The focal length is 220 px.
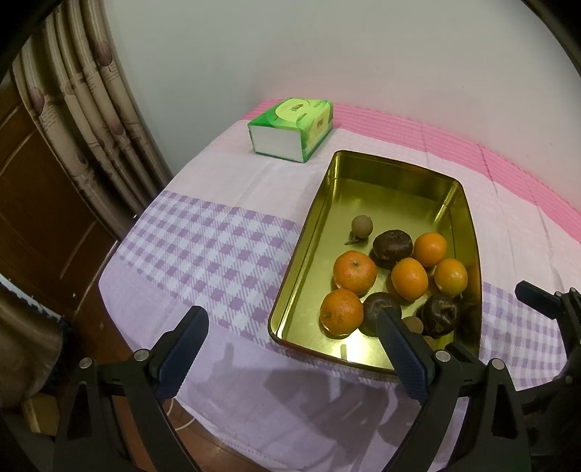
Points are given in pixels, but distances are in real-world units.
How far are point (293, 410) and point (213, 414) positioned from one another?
74 millimetres

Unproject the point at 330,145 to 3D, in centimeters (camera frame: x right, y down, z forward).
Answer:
(6.7, -17.1, 34.6)

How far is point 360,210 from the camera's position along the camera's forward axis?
263 millimetres

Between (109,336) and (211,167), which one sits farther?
(109,336)

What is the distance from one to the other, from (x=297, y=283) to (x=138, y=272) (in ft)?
0.69

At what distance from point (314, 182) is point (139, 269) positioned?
265 mm

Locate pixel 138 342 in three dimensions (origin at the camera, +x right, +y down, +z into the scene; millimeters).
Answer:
(-172, 109, 192)

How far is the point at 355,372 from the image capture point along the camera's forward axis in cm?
16.5

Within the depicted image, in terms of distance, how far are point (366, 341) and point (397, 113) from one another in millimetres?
488

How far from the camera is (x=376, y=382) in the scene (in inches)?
6.18

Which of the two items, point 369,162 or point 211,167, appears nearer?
point 369,162

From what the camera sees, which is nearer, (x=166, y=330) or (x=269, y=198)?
(x=166, y=330)

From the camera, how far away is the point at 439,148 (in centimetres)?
34.0

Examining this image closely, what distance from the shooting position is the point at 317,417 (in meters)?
0.15

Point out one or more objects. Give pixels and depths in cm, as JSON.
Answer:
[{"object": "green tissue box", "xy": [292, 129], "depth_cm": 28.3}, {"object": "gold metal tray", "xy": [392, 174], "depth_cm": 25.8}]

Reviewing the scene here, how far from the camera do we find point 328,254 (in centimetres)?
23.3

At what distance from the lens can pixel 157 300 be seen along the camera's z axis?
0.22 meters

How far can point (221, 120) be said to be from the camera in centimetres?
62.9
